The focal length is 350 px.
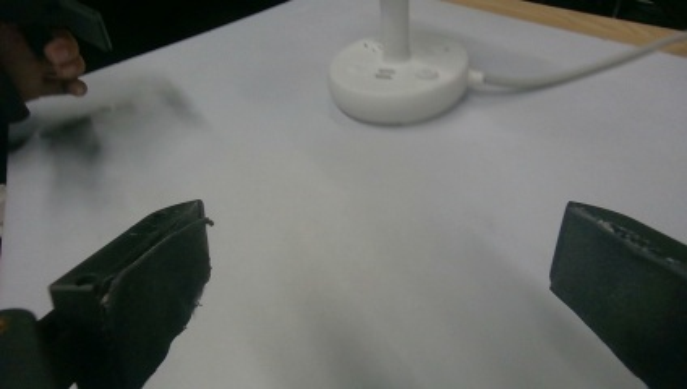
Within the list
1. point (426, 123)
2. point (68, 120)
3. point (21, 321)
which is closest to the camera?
point (21, 321)

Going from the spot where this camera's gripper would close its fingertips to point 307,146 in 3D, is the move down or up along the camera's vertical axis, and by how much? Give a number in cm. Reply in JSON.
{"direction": "up", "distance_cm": 4.6}

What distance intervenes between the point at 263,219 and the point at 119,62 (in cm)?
40.3

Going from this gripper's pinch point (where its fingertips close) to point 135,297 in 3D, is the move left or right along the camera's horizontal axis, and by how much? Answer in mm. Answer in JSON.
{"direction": "left", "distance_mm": 45}

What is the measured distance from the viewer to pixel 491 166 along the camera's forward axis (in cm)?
23.1

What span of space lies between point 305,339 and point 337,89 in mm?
189

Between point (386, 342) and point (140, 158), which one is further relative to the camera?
point (140, 158)

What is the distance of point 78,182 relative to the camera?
0.924ft

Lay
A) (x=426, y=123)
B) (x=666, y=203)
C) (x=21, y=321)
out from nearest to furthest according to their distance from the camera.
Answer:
(x=21, y=321)
(x=666, y=203)
(x=426, y=123)

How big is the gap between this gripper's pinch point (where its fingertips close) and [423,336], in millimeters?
81

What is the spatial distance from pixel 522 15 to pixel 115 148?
0.472 meters

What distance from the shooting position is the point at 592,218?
0.248 ft

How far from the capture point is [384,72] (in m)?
0.276

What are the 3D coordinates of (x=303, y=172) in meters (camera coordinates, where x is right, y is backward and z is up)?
(-0.027, -0.253, 0.016)

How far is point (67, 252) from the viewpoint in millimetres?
231

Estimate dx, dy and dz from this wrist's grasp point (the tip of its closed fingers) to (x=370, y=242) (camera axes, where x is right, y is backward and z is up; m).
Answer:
(0.007, -0.091, -0.019)

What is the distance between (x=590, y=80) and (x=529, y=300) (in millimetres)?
214

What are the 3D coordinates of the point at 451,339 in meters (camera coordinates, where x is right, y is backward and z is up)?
(0.050, -0.160, -0.066)

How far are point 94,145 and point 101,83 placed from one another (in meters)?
0.136

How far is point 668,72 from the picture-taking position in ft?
0.899

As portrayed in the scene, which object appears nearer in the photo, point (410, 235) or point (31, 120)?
point (410, 235)

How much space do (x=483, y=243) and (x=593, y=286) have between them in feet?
0.389

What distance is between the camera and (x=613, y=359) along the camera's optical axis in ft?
0.476

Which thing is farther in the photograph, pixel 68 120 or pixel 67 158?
pixel 68 120

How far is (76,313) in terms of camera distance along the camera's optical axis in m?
0.055

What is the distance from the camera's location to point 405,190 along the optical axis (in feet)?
0.746

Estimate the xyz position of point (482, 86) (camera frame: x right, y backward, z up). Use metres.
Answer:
(0.118, -0.296, 0.092)
